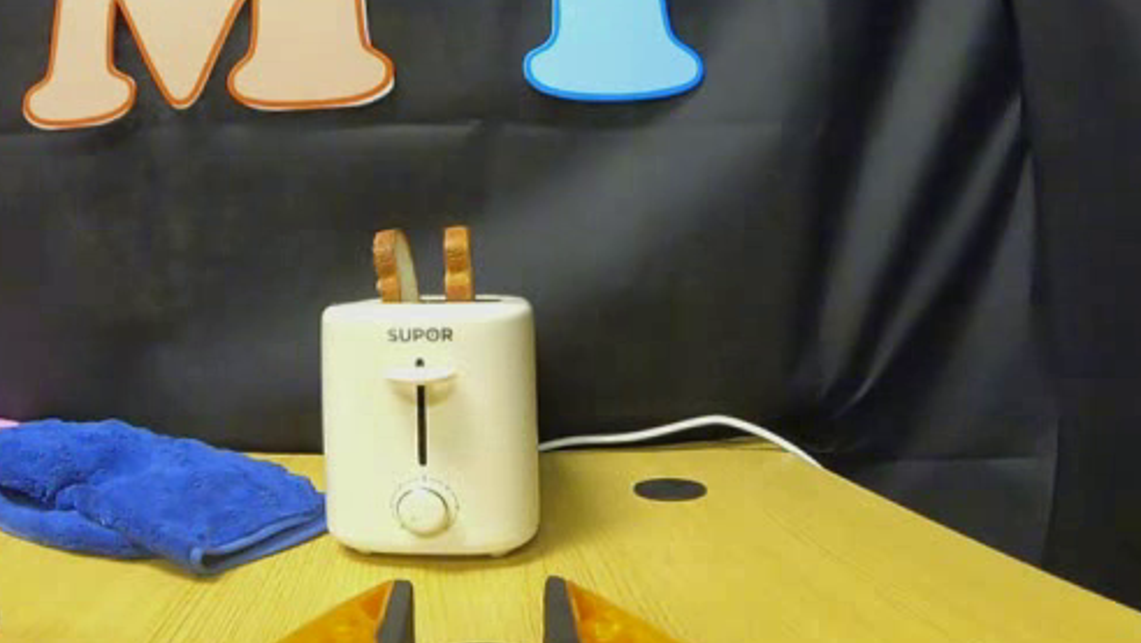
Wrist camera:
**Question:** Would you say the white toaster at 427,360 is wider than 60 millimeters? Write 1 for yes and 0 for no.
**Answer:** 1

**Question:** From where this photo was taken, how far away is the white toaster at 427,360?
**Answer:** 42.4 centimeters

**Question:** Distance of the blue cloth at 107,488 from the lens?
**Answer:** 45.3 centimeters

